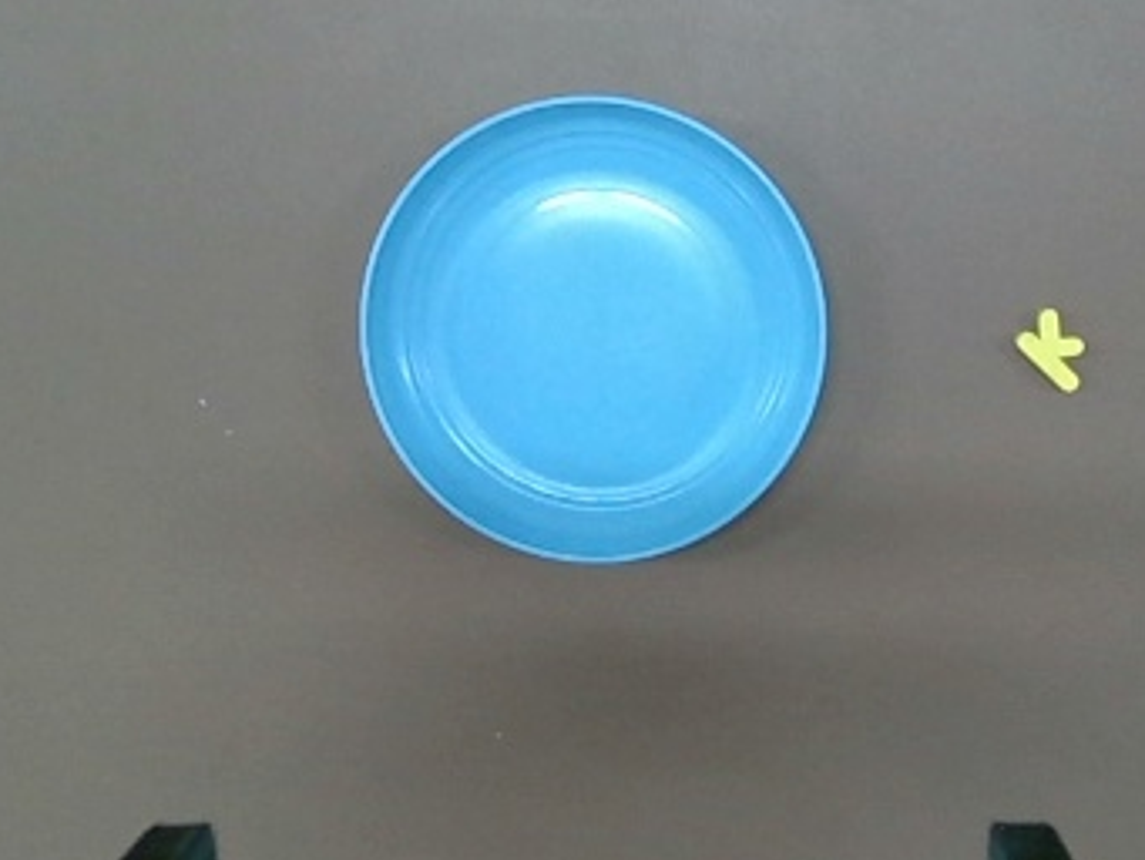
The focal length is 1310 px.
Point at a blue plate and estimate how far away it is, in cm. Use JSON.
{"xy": [592, 280], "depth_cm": 56.4}
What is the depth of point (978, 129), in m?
0.554
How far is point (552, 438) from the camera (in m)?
0.572
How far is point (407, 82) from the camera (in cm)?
56.4
